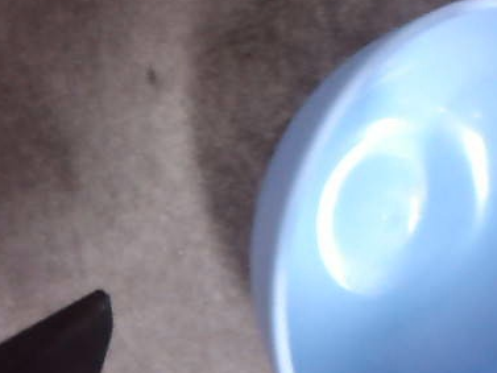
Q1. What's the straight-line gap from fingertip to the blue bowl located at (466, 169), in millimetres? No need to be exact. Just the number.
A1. 102

